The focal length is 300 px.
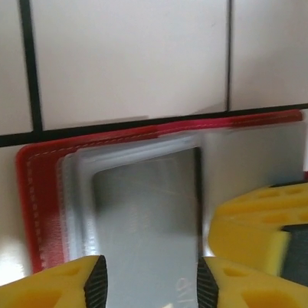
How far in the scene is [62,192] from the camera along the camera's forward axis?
0.103m

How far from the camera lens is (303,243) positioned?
4.06 inches

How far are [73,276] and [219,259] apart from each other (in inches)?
1.59

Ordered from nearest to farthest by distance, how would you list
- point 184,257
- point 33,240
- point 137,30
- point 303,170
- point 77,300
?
point 77,300 < point 33,240 < point 137,30 < point 184,257 < point 303,170

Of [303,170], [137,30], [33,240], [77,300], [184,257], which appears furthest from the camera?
[303,170]

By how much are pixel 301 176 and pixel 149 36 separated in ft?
0.439

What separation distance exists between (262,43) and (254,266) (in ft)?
0.402

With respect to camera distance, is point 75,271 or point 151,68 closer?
point 75,271

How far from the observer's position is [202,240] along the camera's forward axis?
0.478 feet

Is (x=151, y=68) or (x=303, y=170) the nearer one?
(x=151, y=68)

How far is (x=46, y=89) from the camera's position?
4.01 inches

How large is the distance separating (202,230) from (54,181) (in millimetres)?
77

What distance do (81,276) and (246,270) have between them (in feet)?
0.141

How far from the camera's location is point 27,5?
95mm

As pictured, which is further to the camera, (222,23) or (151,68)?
(222,23)

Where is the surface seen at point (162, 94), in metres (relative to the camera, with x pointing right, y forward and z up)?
(0.004, 0.133, 0.026)

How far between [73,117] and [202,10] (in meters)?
0.080

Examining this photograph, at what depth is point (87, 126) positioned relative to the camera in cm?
11.3

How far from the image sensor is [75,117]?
11.0cm

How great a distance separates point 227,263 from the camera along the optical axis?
3.28 inches

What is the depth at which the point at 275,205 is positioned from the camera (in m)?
0.137

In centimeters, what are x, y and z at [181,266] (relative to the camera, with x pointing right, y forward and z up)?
(1.3, 14.2, -5.3)

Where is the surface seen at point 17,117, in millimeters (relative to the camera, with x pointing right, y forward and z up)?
(-44, 98, 12)
